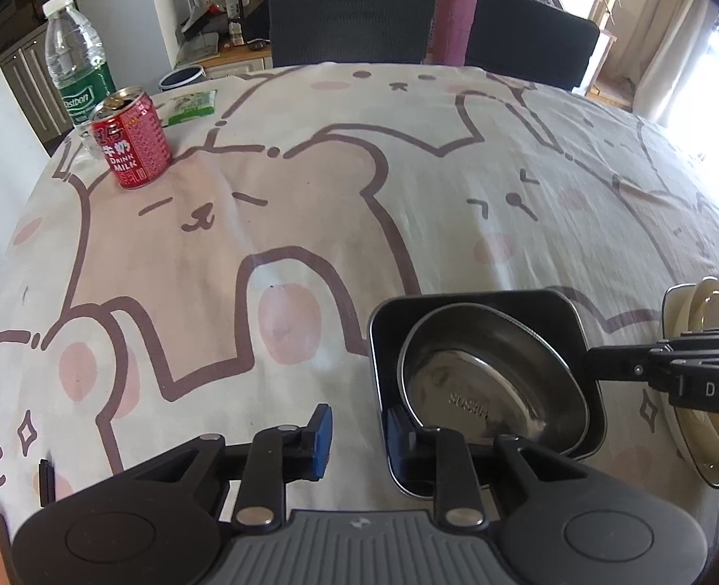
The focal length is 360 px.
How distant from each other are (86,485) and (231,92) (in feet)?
1.51

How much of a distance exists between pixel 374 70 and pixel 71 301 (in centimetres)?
46.3

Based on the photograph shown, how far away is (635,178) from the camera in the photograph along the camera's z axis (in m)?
0.37

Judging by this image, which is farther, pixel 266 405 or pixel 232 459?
pixel 266 405

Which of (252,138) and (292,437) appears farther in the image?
(252,138)

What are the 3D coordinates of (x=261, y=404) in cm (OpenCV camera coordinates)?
(-6.2, 6.9, 20.7)

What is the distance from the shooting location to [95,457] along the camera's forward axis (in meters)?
0.18

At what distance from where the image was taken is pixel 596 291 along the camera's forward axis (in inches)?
10.50

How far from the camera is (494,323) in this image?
0.18 meters

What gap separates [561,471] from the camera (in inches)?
2.64

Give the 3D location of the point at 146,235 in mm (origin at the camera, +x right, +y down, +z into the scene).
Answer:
(-187, -55, 270)

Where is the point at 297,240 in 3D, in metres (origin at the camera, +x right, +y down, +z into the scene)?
(-0.048, -0.041, 0.271)

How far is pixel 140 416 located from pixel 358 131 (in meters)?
0.33

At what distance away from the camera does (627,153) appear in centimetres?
40.2

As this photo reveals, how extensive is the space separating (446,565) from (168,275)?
27.3cm

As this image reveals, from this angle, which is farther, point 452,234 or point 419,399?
point 452,234

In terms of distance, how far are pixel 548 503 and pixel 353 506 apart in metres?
0.16

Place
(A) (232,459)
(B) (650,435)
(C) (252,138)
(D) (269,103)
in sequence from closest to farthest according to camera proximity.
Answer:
1. (A) (232,459)
2. (B) (650,435)
3. (C) (252,138)
4. (D) (269,103)

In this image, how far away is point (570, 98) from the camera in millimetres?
463

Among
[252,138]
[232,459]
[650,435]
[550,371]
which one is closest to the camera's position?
[232,459]

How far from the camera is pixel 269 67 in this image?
157.7cm

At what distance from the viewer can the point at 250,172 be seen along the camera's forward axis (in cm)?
31.0

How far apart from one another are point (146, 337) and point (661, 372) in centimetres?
33.6
